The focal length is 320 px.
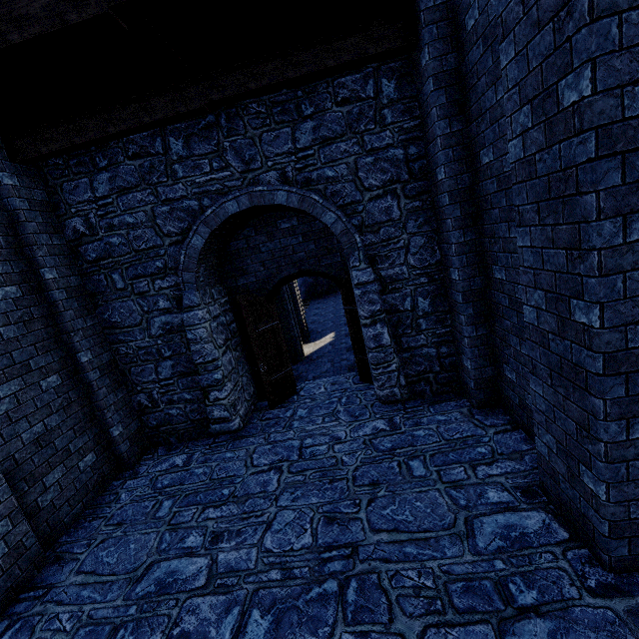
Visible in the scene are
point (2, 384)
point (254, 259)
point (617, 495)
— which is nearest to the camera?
point (617, 495)

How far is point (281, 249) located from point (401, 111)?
3.32m

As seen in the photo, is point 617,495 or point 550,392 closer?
point 617,495

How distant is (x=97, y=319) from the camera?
6086mm

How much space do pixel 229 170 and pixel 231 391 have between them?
4057 millimetres

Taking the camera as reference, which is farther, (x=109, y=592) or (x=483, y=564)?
(x=109, y=592)

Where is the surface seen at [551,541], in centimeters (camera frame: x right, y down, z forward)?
(227, 217, 312)

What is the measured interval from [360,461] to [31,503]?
4.72 meters

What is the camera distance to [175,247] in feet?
18.7

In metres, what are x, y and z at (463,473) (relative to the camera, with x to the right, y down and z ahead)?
(1.88, 2.01, 4.17)

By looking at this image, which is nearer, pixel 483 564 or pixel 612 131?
pixel 612 131

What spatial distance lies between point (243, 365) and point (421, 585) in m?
5.22

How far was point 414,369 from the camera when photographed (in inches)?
237

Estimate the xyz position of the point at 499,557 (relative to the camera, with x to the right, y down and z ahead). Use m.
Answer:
(1.75, 2.31, 3.09)

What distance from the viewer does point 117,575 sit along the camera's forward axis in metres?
3.91

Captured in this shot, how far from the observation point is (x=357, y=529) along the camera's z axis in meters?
3.75

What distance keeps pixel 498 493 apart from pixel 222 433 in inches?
195

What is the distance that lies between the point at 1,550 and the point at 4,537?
0.44 feet

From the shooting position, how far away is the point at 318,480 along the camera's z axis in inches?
184

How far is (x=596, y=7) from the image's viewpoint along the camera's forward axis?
1817 mm

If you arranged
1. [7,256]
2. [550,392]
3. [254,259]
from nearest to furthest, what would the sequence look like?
[550,392] → [7,256] → [254,259]

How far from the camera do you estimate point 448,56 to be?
4.20m

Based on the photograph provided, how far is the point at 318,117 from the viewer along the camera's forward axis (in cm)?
509
